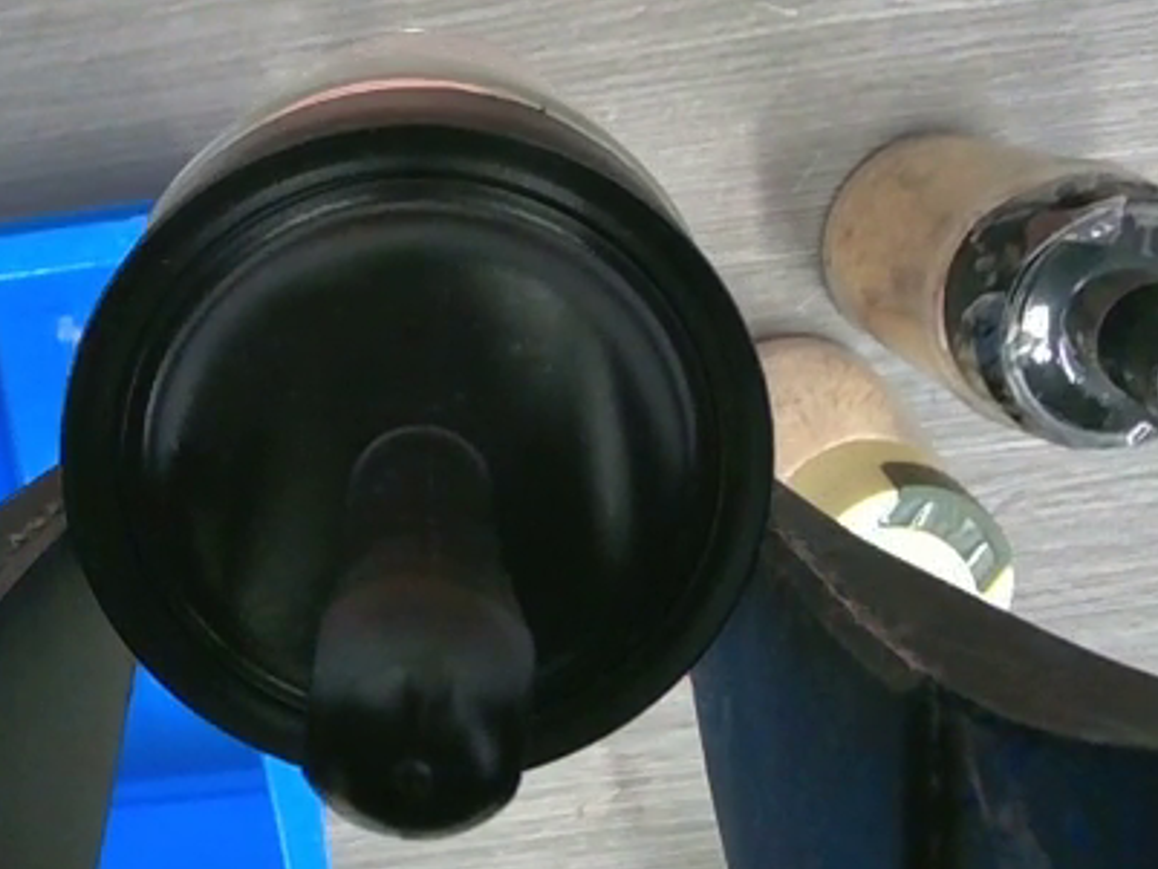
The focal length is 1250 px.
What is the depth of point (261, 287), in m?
0.100
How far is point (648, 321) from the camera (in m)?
0.101
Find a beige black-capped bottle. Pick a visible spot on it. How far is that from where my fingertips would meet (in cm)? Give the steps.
Where the fingertips would meet: at (406, 458), depth ≈ 14.9 cm
Beige black-capped bottle: at (1038, 275), depth ≈ 25.7 cm
Ahead = object depth - fingertip depth = 25.7 - 14.9 = 10.8 cm
Right of the fingertips ≈ 12.8 cm
Down from the fingertips ≈ -2.4 cm
Total distance = √(ahead² + right² + down²) = √(10.8² + 12.8² + (-2.4)²) = 16.9 cm
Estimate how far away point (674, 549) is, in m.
0.106
